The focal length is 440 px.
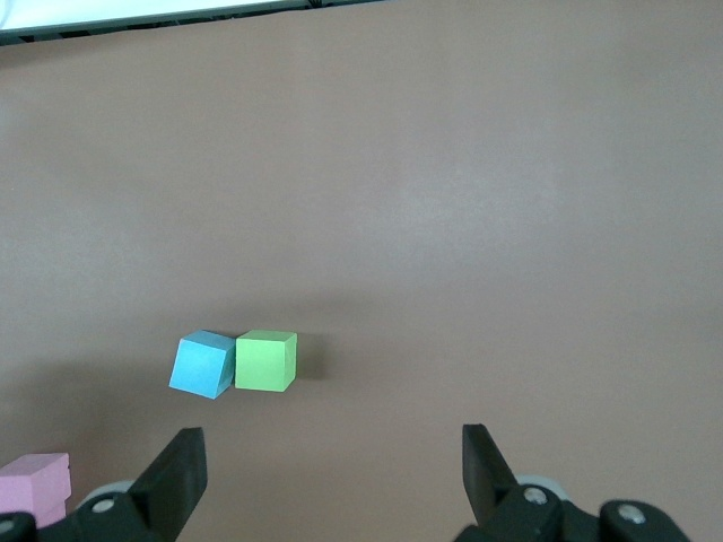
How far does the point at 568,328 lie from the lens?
0.559 m

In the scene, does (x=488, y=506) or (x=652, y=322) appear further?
(x=652, y=322)

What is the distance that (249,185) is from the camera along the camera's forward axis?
569mm

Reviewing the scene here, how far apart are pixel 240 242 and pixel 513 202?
35.7cm

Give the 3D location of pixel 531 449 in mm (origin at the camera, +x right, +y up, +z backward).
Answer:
(219, -232, -569)

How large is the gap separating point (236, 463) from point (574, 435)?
0.449m

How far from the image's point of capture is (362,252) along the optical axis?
0.567 m

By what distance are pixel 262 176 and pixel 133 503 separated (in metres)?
0.500

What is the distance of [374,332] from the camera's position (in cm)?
57.1

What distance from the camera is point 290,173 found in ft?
1.858

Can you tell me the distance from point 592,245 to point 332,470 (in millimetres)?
448

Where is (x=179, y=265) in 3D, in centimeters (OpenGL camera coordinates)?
(-24.5, 0.9, -57.8)

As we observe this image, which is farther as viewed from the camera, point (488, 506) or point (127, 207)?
point (127, 207)

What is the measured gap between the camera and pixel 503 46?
0.547m

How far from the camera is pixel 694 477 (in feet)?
1.840

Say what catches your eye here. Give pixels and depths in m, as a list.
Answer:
- green block (267, 361): 0.515 m
- blue block (203, 365): 0.521 m

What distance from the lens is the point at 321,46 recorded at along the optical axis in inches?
21.95
